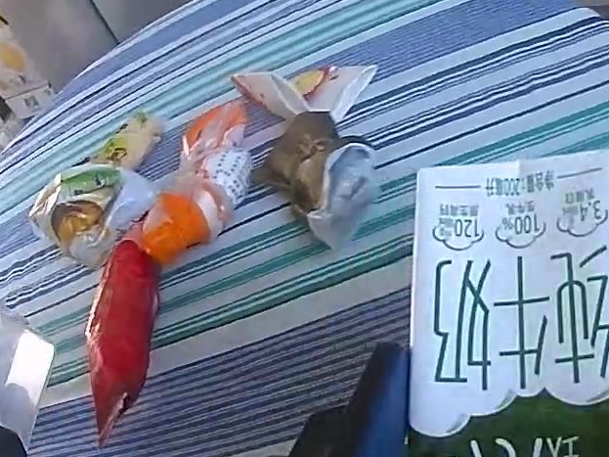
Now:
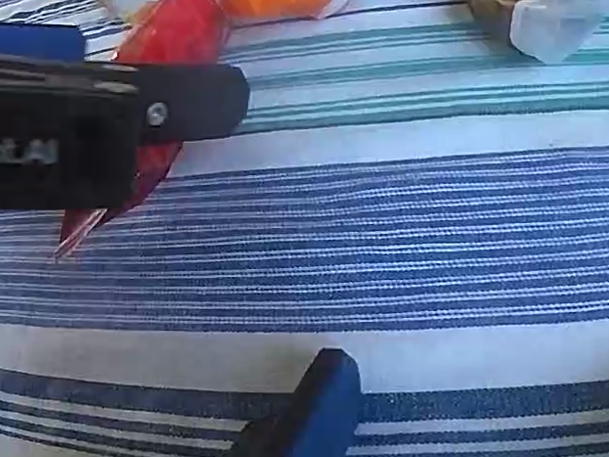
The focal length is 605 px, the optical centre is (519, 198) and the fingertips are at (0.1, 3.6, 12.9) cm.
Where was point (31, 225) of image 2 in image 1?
[79, 424]
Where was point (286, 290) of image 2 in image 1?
[221, 433]
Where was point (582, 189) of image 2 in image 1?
[370, 331]
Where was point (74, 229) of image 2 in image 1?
[106, 420]
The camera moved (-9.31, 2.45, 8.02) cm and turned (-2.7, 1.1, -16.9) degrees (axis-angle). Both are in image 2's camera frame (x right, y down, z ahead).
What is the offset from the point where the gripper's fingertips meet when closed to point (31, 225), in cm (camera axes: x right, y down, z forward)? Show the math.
Same point in image 1: (79, 424)
Lens distortion: too large to triangulate
Estimated depth ~ 14.8 cm
Right of the camera ~ -15.8 cm
Down from the camera ~ 0.9 cm
Offset = (right, down, depth) - fingertips = (-15.8, 0.9, 14.8) - (0.1, 3.6, 12.9) = (-15.9, -2.7, 1.9) cm
Between the fingers? no
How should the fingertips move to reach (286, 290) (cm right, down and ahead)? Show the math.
Same point in image 1: (221, 433)
Lens distortion: too large to triangulate
Estimated depth ~ 13.6 cm
Right of the camera ~ -5.6 cm
Down from the camera ~ 2.2 cm
Offset = (right, down, depth) - fingertips = (-5.6, 2.2, 13.6) - (0.1, 3.6, 12.9) = (-5.7, -1.4, 0.7) cm
Between the fingers? no
